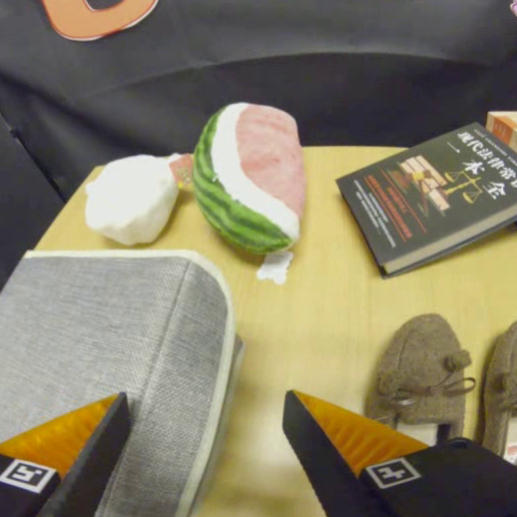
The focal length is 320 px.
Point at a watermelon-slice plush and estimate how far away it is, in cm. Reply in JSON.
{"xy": [251, 174], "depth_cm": 36.0}
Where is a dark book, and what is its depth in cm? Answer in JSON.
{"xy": [455, 187], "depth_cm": 30.3}
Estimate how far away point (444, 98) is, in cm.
44.5
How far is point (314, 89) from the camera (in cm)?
53.6
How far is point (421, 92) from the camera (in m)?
0.458
